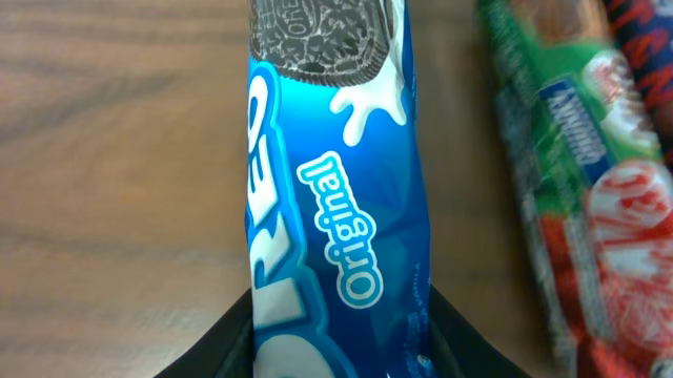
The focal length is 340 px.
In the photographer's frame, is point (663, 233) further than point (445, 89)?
No

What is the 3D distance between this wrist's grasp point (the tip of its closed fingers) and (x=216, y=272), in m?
0.04

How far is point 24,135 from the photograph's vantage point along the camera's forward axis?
0.382 feet

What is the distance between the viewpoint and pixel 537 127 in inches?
3.50

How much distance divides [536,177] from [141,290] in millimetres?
121

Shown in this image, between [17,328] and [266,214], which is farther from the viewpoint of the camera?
[17,328]

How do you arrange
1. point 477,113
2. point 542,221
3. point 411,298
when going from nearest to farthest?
point 411,298 < point 542,221 < point 477,113

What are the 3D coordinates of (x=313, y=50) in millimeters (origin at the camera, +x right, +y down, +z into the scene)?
(-4, -30, 75)

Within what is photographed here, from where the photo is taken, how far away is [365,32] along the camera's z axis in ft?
0.25

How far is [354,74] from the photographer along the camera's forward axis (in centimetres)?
7.3

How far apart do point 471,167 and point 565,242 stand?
0.04m

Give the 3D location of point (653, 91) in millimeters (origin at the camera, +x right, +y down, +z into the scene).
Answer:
(83, -25, 87)

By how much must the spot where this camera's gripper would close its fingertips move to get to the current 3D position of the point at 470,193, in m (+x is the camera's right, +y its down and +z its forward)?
(0.044, -0.033, 0.013)

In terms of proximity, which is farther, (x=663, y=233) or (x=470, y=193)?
(x=470, y=193)

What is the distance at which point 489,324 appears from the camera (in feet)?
0.33

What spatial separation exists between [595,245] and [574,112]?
3.2 centimetres

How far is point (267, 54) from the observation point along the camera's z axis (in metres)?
0.08

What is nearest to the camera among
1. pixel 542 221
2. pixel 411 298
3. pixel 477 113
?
pixel 411 298

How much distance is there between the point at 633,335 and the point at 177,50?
15.2cm

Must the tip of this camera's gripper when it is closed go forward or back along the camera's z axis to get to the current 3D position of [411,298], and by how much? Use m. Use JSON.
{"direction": "back", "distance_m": 0.026}

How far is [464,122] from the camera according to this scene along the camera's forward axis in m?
0.11

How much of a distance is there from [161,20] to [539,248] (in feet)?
0.47

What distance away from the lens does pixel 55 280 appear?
108 mm

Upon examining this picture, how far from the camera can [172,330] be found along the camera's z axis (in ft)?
0.34

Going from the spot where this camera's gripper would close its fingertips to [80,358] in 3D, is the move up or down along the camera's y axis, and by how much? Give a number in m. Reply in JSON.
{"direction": "down", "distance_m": 0.018}

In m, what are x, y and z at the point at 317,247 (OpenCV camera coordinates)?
(-0.003, 0.012, 0.069)

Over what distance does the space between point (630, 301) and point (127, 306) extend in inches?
5.30
